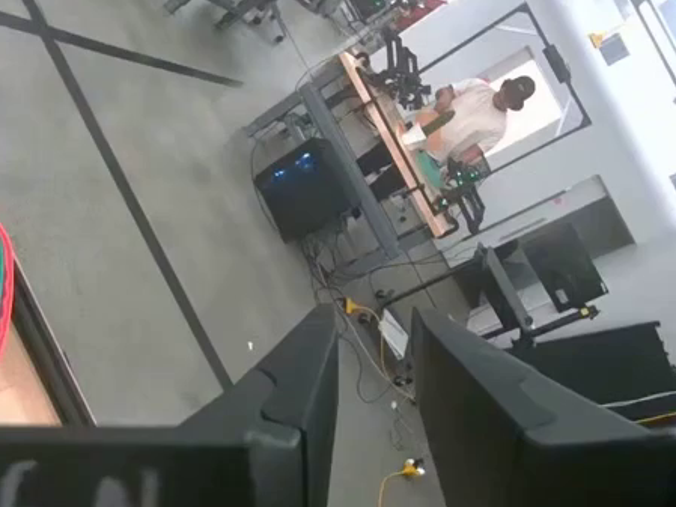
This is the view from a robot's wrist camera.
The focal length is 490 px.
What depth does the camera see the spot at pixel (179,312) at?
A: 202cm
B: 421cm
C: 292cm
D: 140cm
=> A
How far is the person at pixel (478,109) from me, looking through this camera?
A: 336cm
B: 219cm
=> A
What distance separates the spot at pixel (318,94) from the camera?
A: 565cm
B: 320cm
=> B
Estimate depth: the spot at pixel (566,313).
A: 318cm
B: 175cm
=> A
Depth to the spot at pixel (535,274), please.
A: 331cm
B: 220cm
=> A
